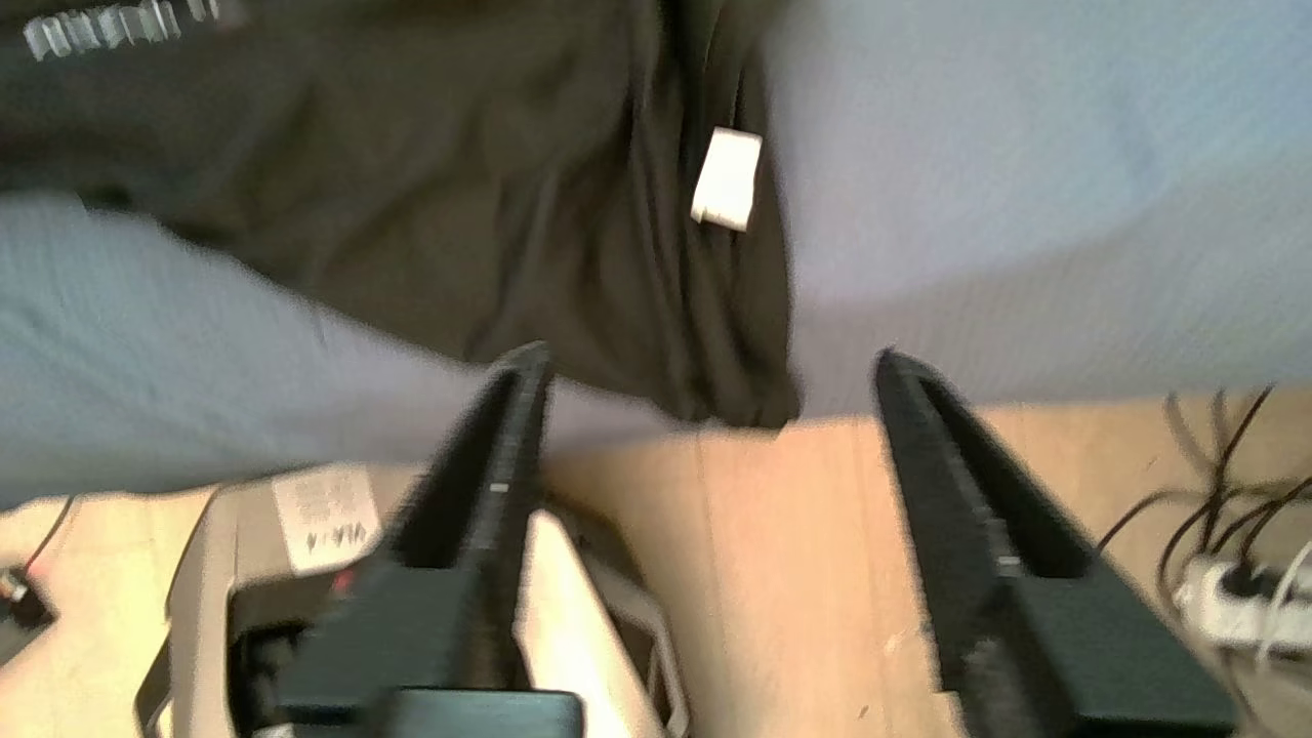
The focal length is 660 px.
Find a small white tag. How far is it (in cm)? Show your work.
Pixel: (726, 182)
Endpoints: (718, 224), (738, 132)
Apparent size = √((738 − 718)² + (224 − 132)²) = 94 px
Physical size ≈ 3.7 cm
Depth = focal length × physical size / apparent size = 660 × 3.7 / 94 = 26.0 cm
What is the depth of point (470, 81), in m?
0.27
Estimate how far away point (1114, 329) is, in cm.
26.5
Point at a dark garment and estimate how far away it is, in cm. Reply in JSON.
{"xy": [431, 155], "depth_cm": 26.6}
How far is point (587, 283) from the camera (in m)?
0.28
